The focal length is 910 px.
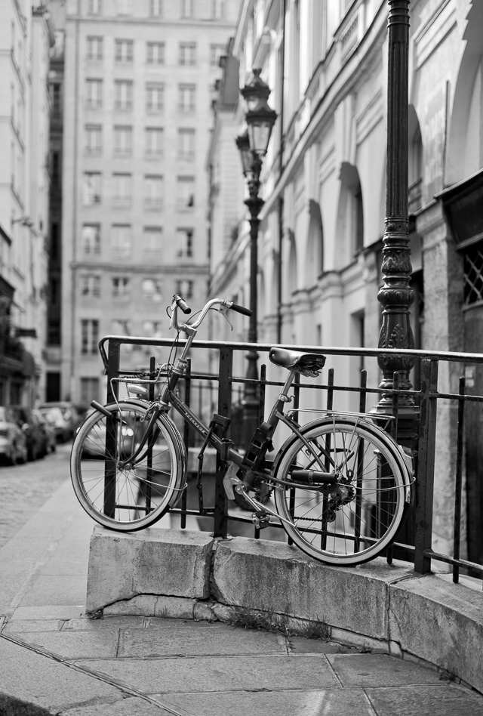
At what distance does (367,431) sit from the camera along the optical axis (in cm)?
457

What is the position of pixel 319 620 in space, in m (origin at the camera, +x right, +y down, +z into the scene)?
(0.40, 1.35, 4.68)

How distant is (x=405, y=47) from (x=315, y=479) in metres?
2.86

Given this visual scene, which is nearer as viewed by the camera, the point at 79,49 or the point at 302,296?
the point at 302,296

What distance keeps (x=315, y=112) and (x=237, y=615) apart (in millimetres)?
12675

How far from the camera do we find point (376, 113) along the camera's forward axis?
1246cm

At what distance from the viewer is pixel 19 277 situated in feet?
153

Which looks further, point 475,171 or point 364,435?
point 475,171

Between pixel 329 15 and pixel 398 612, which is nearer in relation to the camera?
pixel 398 612

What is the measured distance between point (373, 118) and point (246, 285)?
16802 mm

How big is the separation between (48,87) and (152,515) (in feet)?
214

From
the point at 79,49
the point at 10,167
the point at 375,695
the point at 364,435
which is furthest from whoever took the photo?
the point at 79,49

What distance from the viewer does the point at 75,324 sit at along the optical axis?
6700 cm

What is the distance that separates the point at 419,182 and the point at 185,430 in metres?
6.70

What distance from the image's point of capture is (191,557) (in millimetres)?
5004

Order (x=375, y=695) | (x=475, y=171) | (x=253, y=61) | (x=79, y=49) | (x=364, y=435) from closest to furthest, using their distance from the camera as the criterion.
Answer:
(x=375, y=695), (x=364, y=435), (x=475, y=171), (x=253, y=61), (x=79, y=49)

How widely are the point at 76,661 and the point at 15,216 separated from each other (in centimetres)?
4258

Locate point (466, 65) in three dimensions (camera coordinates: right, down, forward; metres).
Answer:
(2.27, -2.95, 9.16)

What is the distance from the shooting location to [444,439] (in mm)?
9266

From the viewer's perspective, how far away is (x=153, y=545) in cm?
502

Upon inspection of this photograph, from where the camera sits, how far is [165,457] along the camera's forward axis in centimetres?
852

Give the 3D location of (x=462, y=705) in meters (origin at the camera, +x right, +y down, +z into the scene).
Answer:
(0.90, 1.42, 3.71)

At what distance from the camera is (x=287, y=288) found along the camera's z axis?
21.7m
